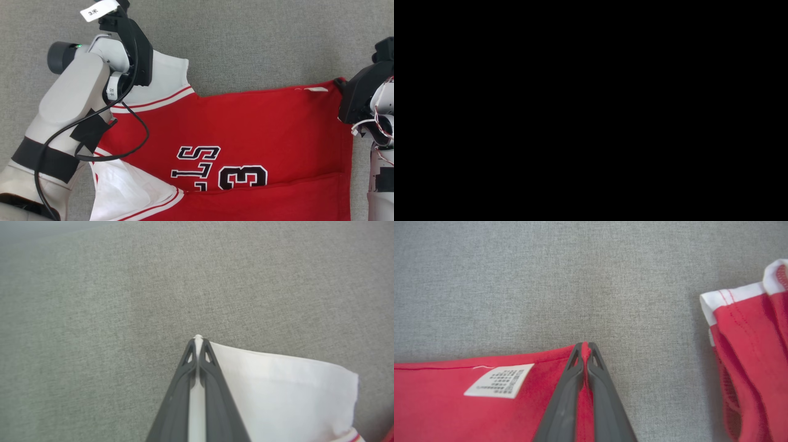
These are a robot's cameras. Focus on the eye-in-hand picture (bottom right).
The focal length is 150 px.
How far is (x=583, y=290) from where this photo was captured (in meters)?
0.126

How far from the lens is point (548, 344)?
12.1cm

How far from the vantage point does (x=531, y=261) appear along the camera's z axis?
0.129m

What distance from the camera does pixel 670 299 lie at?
127mm

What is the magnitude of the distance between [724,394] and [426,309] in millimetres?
242

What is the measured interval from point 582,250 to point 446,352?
0.143m

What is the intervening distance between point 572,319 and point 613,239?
0.081 m

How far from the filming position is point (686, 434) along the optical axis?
116mm

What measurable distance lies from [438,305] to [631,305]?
0.164 m

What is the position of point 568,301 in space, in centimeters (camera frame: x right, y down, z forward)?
(-1.9, -2.4, 12.5)

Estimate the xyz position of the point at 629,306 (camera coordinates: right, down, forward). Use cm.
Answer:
(3.2, -2.0, 12.5)

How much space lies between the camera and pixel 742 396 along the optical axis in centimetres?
8.3

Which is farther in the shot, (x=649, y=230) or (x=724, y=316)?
(x=649, y=230)

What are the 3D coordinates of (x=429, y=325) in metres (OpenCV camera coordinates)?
(-0.138, -0.004, 0.123)

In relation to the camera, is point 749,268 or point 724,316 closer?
point 724,316

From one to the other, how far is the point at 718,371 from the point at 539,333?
149 millimetres

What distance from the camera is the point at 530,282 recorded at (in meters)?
0.127

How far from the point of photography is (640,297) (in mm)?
126

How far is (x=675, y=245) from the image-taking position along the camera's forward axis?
0.133 meters

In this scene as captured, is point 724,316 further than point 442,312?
No

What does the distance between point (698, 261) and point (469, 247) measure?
0.675 ft
